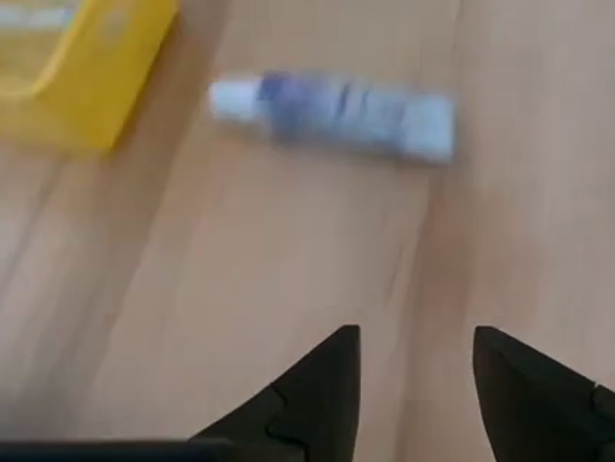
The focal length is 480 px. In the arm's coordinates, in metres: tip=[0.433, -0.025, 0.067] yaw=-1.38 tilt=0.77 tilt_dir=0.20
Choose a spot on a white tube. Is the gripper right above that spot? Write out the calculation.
White tube: at (336, 111)
Spot straight below the gripper: (406, 399)
Gap right in the picture ≈ -0.027 m
Gap up in the picture ≈ 0.108 m
Picture right, in the arm's axes = (cos(yaw), sin(yaw)) = (cos(-1.38), sin(-1.38)) = (0.190, -0.982)
Picture up, in the arm's axes = (-sin(yaw), cos(yaw)) = (0.982, 0.190)
Move = gap right × picture right + gap up × picture up = -0.027 × (0.190, -0.982) + 0.108 × (0.982, 0.190) = (0.101, 0.047) m
Goal = tip + move = (0.433, -0.025) + (0.101, 0.047) = (0.534, 0.022) m
Length of the move = √(0.101² + 0.047²) = 0.111 m
Lined up (within 0.02 m)? 0.111 ≥ 0.02, so no
